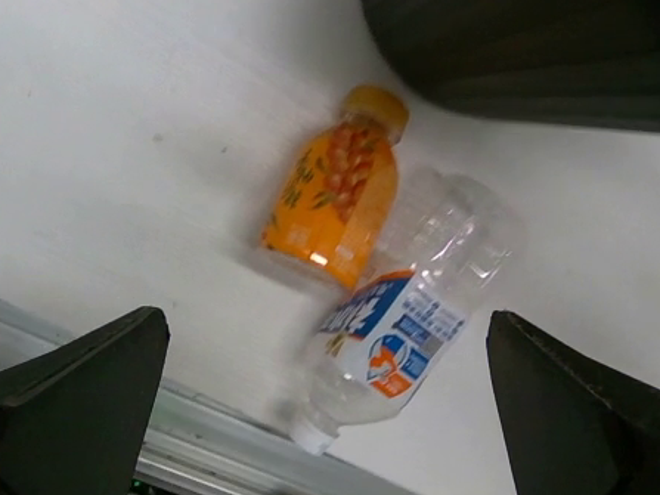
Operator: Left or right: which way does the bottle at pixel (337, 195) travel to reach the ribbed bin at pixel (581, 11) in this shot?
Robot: Right
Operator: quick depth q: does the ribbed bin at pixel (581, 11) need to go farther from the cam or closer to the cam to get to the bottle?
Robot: Farther
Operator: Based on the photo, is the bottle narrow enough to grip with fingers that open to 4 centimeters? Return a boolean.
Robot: False
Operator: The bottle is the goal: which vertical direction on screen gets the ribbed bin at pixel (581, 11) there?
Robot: Down
